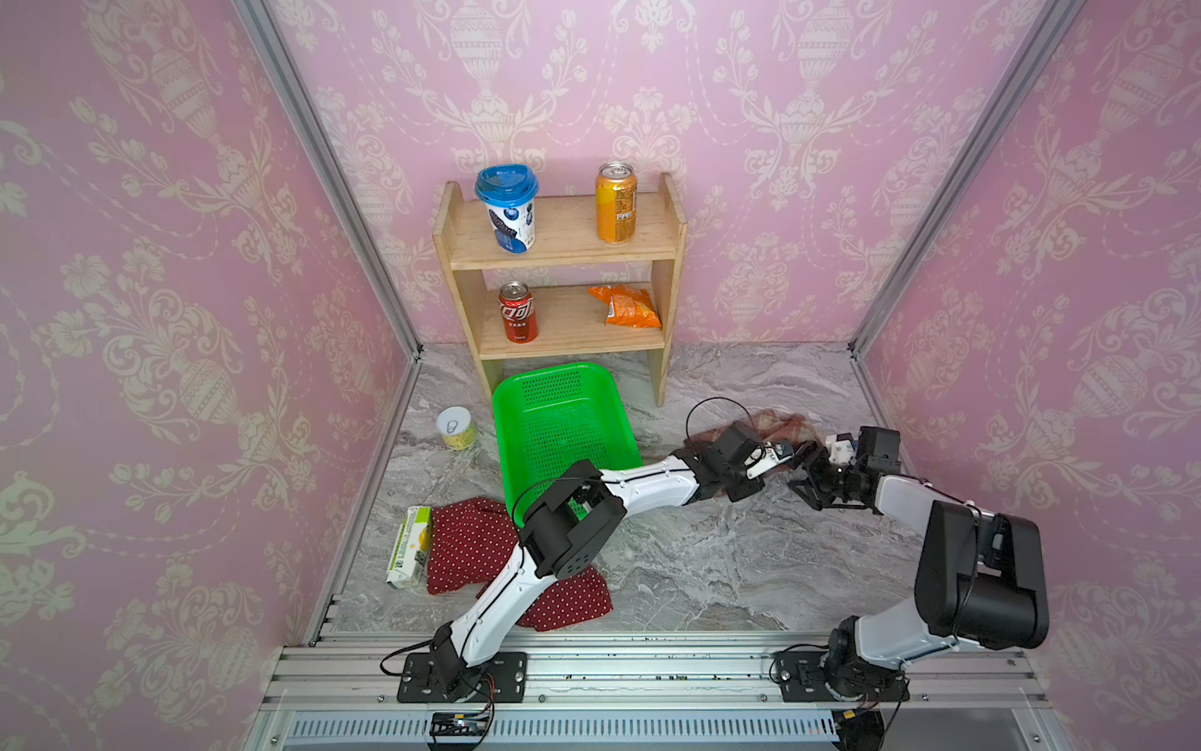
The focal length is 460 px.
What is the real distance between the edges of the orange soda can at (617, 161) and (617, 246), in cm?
12.5
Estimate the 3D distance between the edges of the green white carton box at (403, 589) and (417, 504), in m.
0.15
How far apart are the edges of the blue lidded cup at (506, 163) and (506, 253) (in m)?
0.13
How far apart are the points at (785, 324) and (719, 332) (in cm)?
16.8
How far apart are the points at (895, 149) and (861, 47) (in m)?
0.20
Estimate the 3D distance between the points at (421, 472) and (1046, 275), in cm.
120.2
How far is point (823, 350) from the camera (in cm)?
122.5
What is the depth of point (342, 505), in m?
0.96
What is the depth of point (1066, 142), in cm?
70.4
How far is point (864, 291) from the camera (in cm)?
113.5
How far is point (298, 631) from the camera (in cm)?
82.7
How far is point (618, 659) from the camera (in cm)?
78.9
